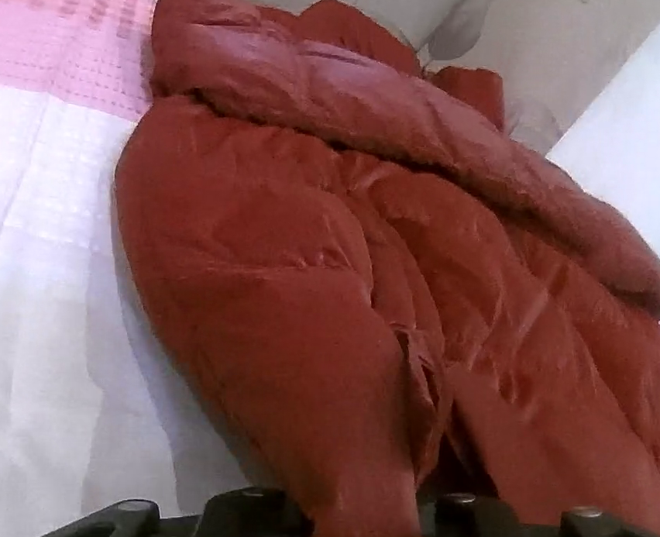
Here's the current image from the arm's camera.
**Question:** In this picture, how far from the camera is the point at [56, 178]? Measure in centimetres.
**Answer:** The camera is 23.3 centimetres from the point at [56, 178].

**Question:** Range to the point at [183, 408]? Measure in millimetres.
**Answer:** Maybe 179 millimetres.

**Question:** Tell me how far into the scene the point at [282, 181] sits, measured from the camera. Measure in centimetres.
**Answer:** Somewhere near 26.0 centimetres.

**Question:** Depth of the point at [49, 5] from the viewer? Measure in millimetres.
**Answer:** Close to 373 millimetres.

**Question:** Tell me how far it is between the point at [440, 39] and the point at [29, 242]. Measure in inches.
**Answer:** The distance is about 22.8 inches.

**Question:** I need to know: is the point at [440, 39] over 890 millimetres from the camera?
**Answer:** no

